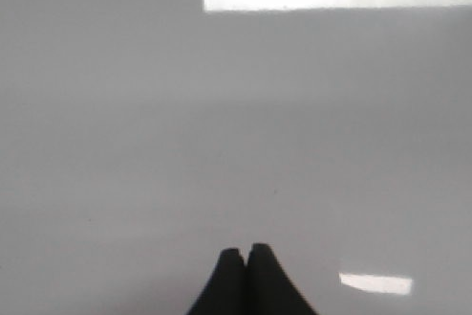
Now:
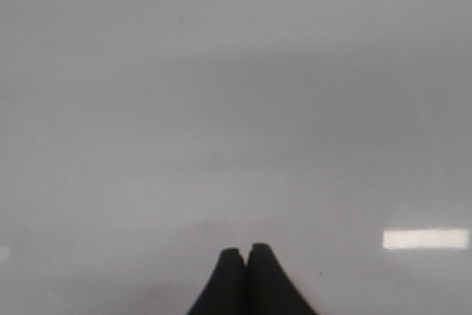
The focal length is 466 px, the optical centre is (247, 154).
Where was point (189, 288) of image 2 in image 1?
[138, 205]
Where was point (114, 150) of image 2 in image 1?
[78, 58]
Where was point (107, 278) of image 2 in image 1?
[51, 187]
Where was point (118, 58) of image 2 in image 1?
out of view
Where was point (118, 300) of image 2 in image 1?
[59, 211]
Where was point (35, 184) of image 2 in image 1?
out of view
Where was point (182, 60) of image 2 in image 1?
out of view
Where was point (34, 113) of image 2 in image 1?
out of view
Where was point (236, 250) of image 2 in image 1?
on the gripper
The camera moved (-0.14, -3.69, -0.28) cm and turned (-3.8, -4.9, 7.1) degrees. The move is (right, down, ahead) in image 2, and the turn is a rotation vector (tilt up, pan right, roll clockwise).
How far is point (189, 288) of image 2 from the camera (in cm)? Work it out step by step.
In image 1: (138, 205)
Lens distortion: small
With the camera's turn undone = (138, 205) rotated by (3.8, 4.9, -7.1) degrees = (185, 184)
Shift in y = 184 - 288 = -104 px
Pixels from centre = 184 - 154 = 30 px
Depth = (focal length · move down - pixels from centre · move ahead) / shift = (466 · (-3.69) - 30 · (-0.28)) / (-104) = (-1719.54 - (-8.4)) / (-104) = -1711.14 / (-104) = 16.5 cm
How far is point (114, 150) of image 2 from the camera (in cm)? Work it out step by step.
In image 1: (78, 58)
Lens distortion: small
With the camera's turn undone = (78, 58) rotated by (3.8, 4.9, -7.1) degrees = (108, 48)
Shift in y = 48 - 150 = -102 px
Pixels from centre = 48 - 154 = -106 px
Depth = (focal length · move down - pixels from centre · move ahead) / shift = (466 · (-3.69) - (-106) · (-0.28)) / (-102) = (-1719.54 - 29.68) / (-102) = -1749.22 / (-102) = 17.1 cm
